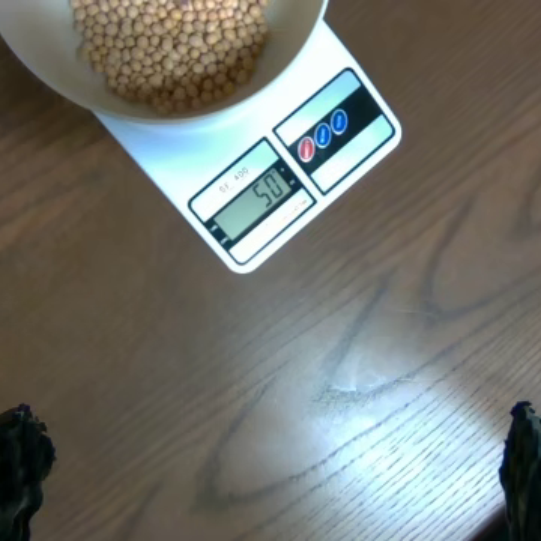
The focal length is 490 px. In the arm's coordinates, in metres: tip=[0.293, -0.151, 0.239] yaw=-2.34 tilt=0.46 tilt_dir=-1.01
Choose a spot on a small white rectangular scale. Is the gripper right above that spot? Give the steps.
Small white rectangular scale: at (251, 172)
Where the gripper would land: (237, 316)
Offset right in the image ≈ 0.008 m
Offset up in the image ≈ 0.095 m
Image right, in the arm's axes = (cos(yaw), sin(yaw)) = (cos(-2.34), sin(-2.34)) = (-0.696, -0.718)
Image up, in the arm's axes = (-sin(yaw), cos(yaw)) = (0.718, -0.696)
Move = offset right × image right + offset up × image up = 0.008 × (-0.696, -0.718) + 0.095 × (0.718, -0.696) = (0.063, -0.072) m
Goal = tip + move = (0.293, -0.151) + (0.063, -0.072) = (0.356, -0.223) m
Distance to move = √(0.063² + (-0.072)²) = 0.096 m
Lined up (within 0.02 m)? 0.096 ≥ 0.02, so no
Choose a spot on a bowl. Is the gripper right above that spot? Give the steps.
Bowl: at (44, 45)
Where the gripper would land: (237, 316)
Offset right in the image ≈ -0.102 m
Offset up in the image ≈ 0.147 m
Image right, in the arm's axes = (cos(yaw), sin(yaw)) = (cos(-2.34), sin(-2.34)) = (-0.696, -0.718)
Image up, in the arm's axes = (-sin(yaw), cos(yaw)) = (0.718, -0.696)
Move = offset right × image right + offset up × image up = -0.102 × (-0.696, -0.718) + 0.147 × (0.718, -0.696) = (0.177, -0.029) m
Goal = tip + move = (0.293, -0.151) + (0.177, -0.029) = (0.470, -0.180) m
Distance to move = √(0.177² + (-0.029)²) = 0.179 m
Lined up (within 0.02 m)? 0.179 ≥ 0.02, so no
